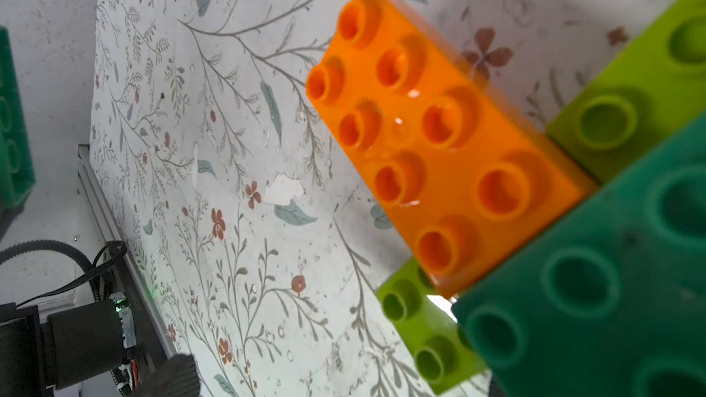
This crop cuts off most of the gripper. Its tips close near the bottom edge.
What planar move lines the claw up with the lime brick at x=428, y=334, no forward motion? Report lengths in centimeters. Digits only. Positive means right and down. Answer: (+2.3, -1.2)
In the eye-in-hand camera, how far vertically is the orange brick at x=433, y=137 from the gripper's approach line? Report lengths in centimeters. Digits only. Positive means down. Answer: -6.5
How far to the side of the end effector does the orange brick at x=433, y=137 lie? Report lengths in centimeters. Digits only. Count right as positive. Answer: +1.8
